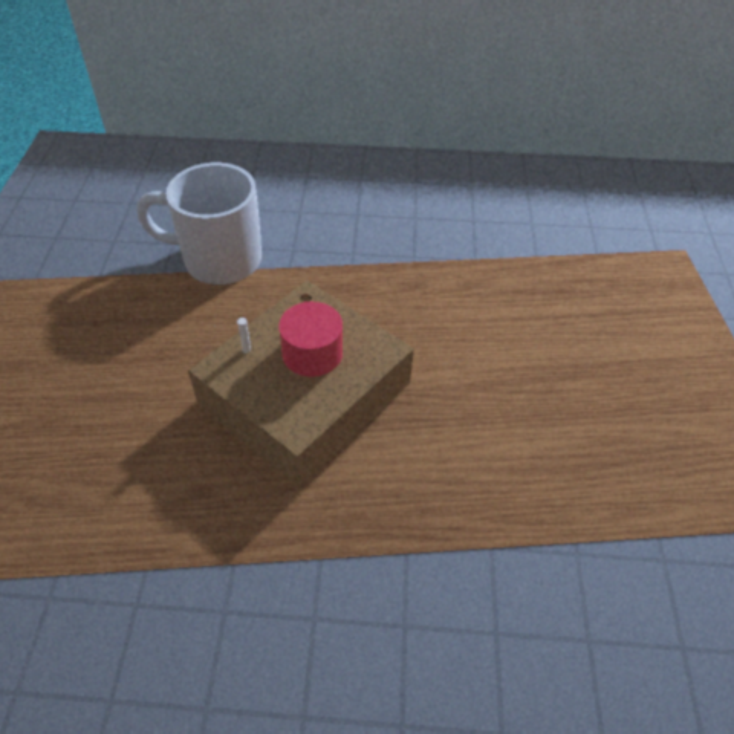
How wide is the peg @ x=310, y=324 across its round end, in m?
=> 0.044
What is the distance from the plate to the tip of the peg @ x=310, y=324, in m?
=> 0.030
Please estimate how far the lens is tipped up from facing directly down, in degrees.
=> 39
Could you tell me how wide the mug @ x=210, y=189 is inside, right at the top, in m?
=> 0.066
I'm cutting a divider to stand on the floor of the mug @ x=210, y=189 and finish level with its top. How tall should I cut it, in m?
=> 0.072
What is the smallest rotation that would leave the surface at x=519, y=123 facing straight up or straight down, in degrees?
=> 90
